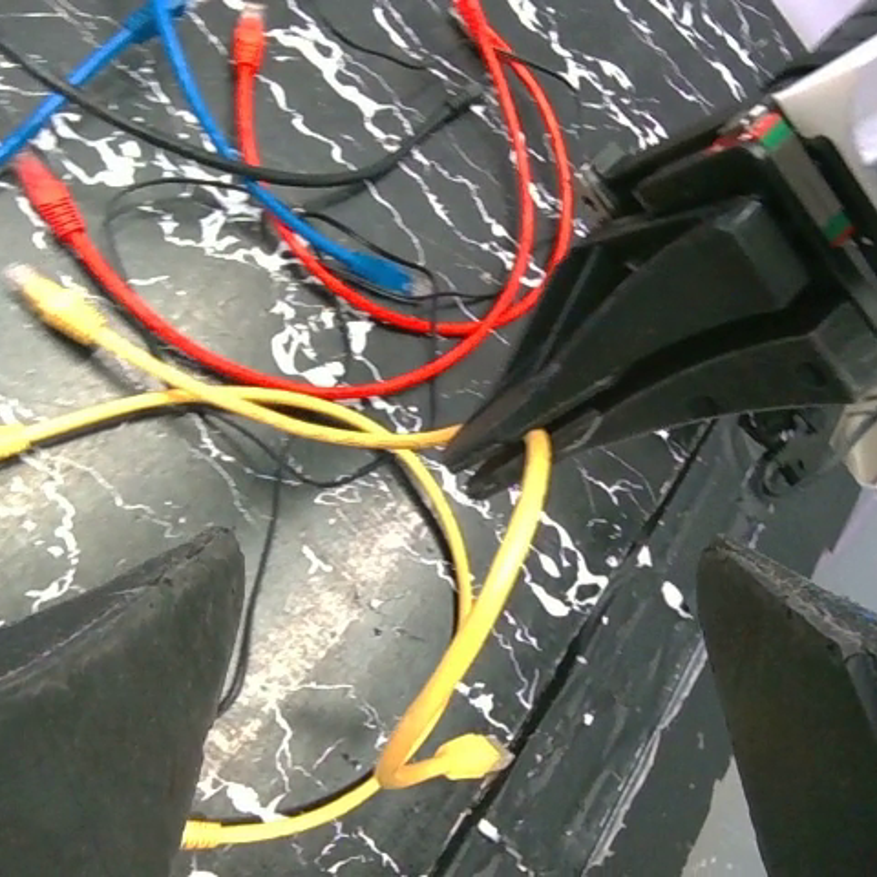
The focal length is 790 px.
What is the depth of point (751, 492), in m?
0.508
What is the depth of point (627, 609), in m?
0.442
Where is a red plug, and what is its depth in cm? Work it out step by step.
Pixel: (50, 196)
Edges: (18, 155), (79, 236)
Size in pixels = √((79 − 18)² + (236 − 155)²) = 101 px
Actual size ≈ 4.1 cm
Distance from the camera = focal length × actual size / size in pixels = 790 × 4.1 / 101 = 32.1 cm
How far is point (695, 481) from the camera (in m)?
0.486
